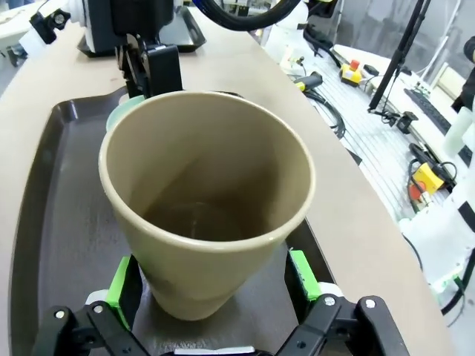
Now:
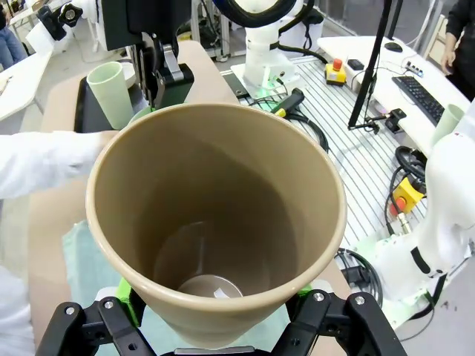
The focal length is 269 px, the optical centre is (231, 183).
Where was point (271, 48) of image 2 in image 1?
[298, 28]
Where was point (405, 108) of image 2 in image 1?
[417, 114]
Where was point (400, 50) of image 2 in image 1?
[410, 74]
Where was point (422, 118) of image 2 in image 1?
[432, 125]
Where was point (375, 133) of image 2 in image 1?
[390, 127]
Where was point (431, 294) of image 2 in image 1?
[461, 278]
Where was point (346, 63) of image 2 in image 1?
[362, 67]
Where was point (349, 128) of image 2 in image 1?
[369, 111]
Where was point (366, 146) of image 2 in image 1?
[380, 137]
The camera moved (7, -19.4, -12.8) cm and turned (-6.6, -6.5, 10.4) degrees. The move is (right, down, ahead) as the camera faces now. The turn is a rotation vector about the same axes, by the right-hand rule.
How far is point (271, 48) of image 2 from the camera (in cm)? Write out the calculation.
Match in image 1: (298, 28)
Lens distortion: too large to triangulate
Estimated depth ≈ 83.0 cm
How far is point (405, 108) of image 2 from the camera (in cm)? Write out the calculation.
Match in image 1: (417, 114)
Lens distortion: too large to triangulate
Estimated depth ≈ 81.6 cm
